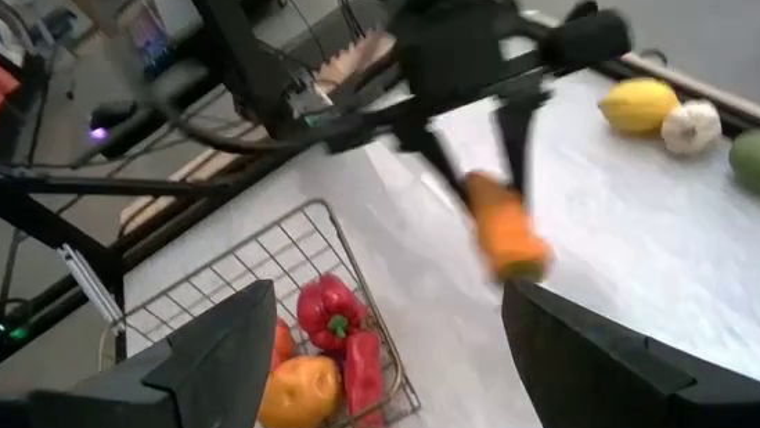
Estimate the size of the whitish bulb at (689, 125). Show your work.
True span ≈ 4.8 cm
Opposite edges: (680, 106), (702, 151)
Span in pixels = √((702 - 680)² + (151 - 106)²) = 50 px
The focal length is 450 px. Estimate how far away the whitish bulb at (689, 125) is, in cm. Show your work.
Distance = focal length × true span / span in pixels = 450 × 4.8 / 50 = 43.2 cm
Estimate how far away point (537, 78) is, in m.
0.278
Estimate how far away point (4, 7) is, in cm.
399.7
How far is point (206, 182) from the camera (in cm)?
70.3
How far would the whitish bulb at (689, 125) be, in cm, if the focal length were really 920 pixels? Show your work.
Distance = focal length × true span / span in pixels = 920 × 4.8 / 50 = 88.3 cm
